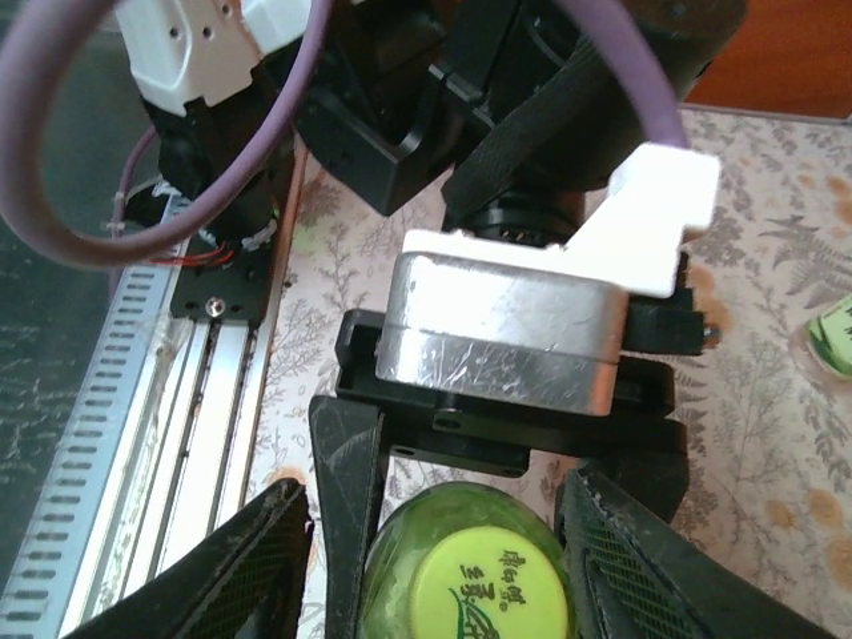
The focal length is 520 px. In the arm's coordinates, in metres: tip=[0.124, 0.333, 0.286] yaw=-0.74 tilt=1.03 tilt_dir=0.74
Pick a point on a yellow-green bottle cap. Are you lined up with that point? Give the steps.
Yellow-green bottle cap: at (483, 585)
Where the gripper would land, going straight down: (416, 535)
Gap right in the image ≈ 0.009 m
Gap up in the image ≈ -0.014 m
Image right, in the arm's axes = (cos(yaw), sin(yaw)) = (cos(-0.74), sin(-0.74)) = (0.738, -0.674)
Image up, in the arm's axes = (-sin(yaw), cos(yaw)) = (0.674, 0.738)
Move = gap right × image right + gap up × image up = 0.009 × (0.738, -0.674) + (-0.014) × (0.674, 0.738) = (-0.003, -0.016) m
Goal = tip + move = (0.124, 0.333) + (-0.003, -0.016) = (0.121, 0.317) m
Length of the move = √((-0.003)² + (-0.016)²) = 0.016 m
Lined up (within 0.02 m)? 0.016 < 0.02, so yes
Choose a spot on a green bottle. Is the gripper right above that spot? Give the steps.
Green bottle: at (462, 565)
Where the gripper would land, going straight down: (416, 535)
Gap right in the image ≈ 0.004 m
Gap up in the image ≈ -0.011 m
Image right, in the arm's axes = (cos(yaw), sin(yaw)) = (cos(-0.74), sin(-0.74)) = (0.738, -0.674)
Image up, in the arm's axes = (-sin(yaw), cos(yaw)) = (0.674, 0.738)
Move = gap right × image right + gap up × image up = 0.004 × (0.738, -0.674) + (-0.011) × (0.674, 0.738) = (-0.004, -0.011) m
Goal = tip + move = (0.124, 0.333) + (-0.004, -0.011) = (0.120, 0.322) m
Length of the move = √((-0.004)² + (-0.011)²) = 0.012 m
Lined up (within 0.02 m)? 0.012 < 0.02, so yes
